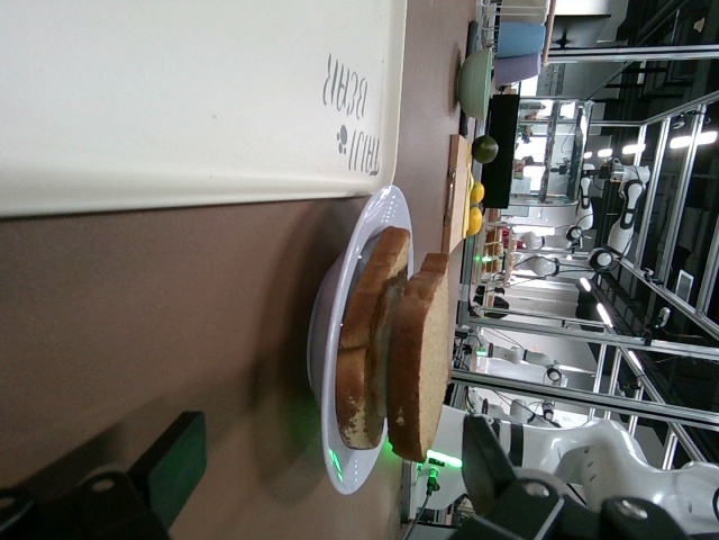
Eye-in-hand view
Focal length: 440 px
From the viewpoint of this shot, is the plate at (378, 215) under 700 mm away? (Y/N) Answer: Y
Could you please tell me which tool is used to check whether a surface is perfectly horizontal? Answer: A spirit level
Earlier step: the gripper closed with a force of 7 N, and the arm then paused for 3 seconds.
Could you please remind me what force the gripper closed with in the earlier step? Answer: The gripper closed with a force of 7 N.
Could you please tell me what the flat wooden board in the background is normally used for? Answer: Cutting or serving food
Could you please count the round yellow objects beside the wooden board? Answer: Two
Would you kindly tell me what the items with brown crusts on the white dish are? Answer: They are slices of bread.
